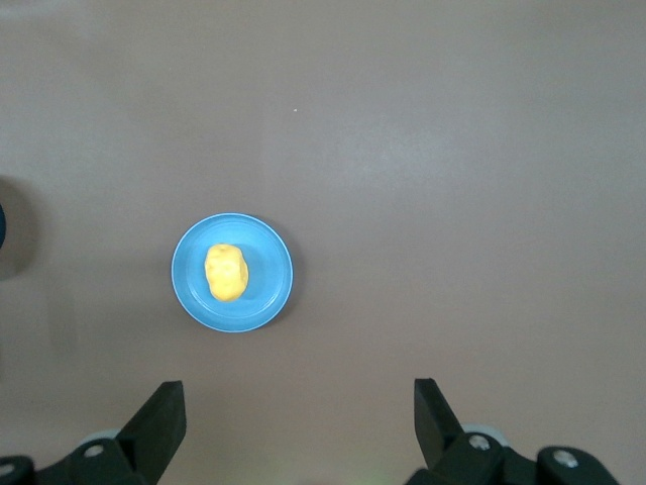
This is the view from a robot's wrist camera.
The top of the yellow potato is six centimetres above the table.
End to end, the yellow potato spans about nine centimetres.
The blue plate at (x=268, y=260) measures twenty centimetres across.
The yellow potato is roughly six centimetres across.
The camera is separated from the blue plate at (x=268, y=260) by sixty-five centimetres.
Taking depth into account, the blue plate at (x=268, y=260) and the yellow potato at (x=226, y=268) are eight centimetres apart.
